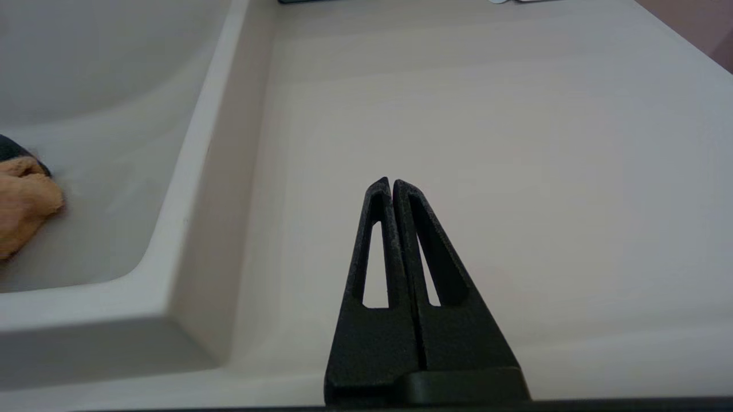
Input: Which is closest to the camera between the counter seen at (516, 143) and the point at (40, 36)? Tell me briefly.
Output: the counter seen at (516, 143)
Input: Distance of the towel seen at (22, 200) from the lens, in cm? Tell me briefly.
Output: Approximately 27 cm.
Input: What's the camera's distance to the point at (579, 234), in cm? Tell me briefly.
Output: 21 cm from the camera.
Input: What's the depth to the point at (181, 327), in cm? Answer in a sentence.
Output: It's 15 cm away.
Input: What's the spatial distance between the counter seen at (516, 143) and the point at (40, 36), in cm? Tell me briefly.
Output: 45 cm
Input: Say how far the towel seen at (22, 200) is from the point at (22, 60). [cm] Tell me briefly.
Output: Close to 19 cm.
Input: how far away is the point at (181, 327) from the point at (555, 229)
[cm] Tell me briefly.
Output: Looks like 20 cm.
